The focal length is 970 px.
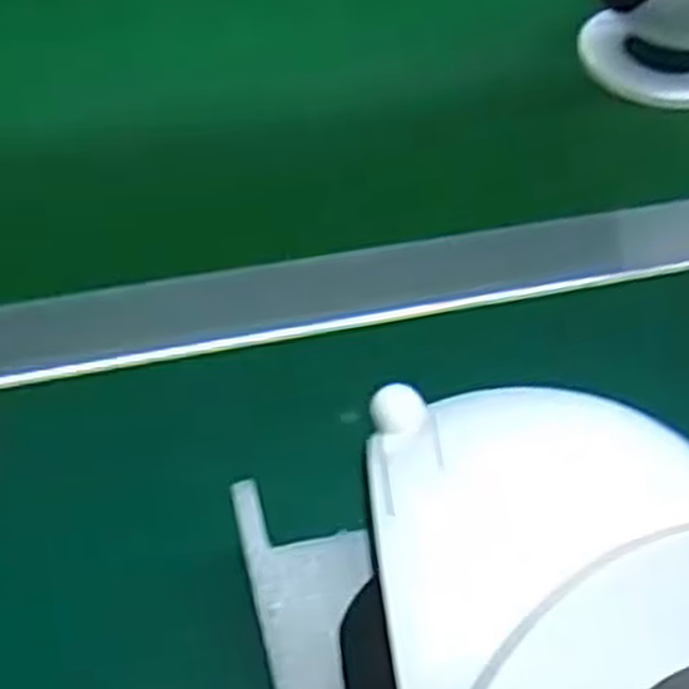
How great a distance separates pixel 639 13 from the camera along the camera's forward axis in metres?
0.449

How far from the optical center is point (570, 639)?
12.7 centimetres

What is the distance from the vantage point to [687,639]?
132 mm

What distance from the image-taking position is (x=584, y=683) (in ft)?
0.415

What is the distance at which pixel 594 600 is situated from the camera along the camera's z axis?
13.0 cm
